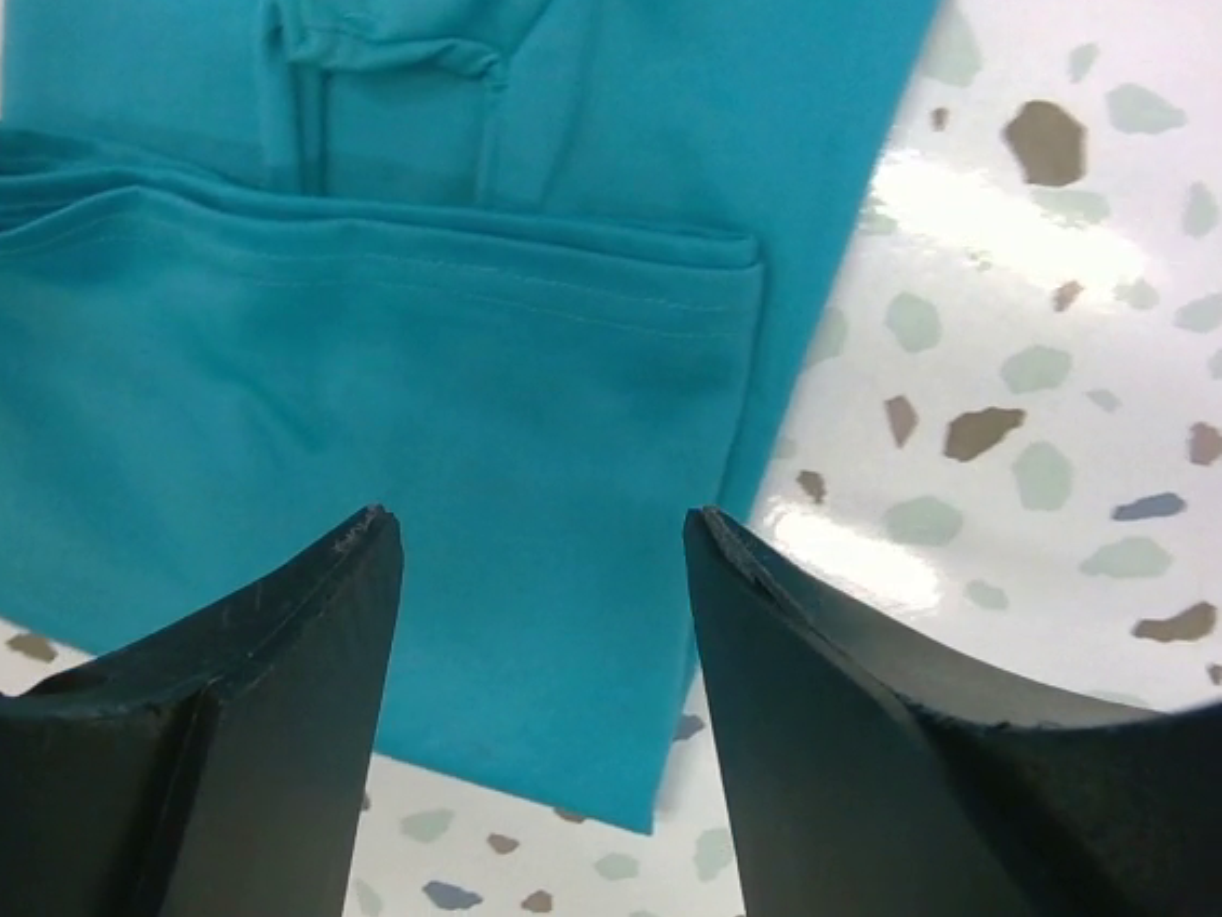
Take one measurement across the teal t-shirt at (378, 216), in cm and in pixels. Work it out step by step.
Physical size ≈ 23.3 cm
Edge pixels: (4, 85), (798, 364)
Apparent size = √((798 − 4)² + (364 − 85)²) = 842 px
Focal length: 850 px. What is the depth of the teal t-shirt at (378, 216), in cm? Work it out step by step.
Depth = focal length × physical size / apparent size = 850 × 23.3 / 842 = 23.5 cm
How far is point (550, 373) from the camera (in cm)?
22.7
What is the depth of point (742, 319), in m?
0.213
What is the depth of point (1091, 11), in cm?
18.9
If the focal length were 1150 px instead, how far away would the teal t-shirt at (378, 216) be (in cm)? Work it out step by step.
Depth = focal length × physical size / apparent size = 1150 × 23.3 / 842 = 31.8 cm
